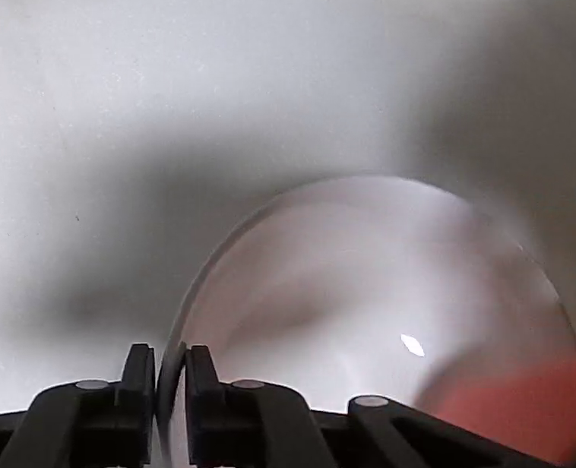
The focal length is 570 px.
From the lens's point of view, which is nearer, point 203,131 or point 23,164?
point 23,164

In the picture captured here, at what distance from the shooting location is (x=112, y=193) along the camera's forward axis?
9.31 inches

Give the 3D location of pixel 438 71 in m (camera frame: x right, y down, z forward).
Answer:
(0.099, -0.102, 0.347)

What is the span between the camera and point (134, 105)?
0.852 ft

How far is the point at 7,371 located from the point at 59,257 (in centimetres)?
5.1

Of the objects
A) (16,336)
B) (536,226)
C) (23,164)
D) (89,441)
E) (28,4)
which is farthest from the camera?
(536,226)

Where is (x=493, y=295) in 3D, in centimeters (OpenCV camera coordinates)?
(7.6, 2.2, 19.8)

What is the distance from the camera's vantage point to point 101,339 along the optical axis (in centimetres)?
20.8

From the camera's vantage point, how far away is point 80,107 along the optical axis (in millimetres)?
249

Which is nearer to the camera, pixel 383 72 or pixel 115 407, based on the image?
pixel 115 407

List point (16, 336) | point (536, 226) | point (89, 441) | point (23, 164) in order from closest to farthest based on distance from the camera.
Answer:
1. point (89, 441)
2. point (16, 336)
3. point (23, 164)
4. point (536, 226)

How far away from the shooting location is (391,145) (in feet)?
0.99

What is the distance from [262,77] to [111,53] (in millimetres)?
80

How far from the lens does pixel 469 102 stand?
13.58 inches

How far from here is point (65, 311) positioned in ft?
0.68

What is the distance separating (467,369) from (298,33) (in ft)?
0.69

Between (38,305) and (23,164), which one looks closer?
(38,305)

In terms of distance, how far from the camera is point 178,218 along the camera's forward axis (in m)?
0.24

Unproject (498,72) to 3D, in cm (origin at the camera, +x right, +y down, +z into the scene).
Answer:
(15.2, -11.1, 37.2)

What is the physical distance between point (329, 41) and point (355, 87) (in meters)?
0.04

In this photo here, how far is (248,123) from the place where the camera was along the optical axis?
0.28 metres

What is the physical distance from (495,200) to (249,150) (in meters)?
0.15

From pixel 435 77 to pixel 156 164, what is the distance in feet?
0.63
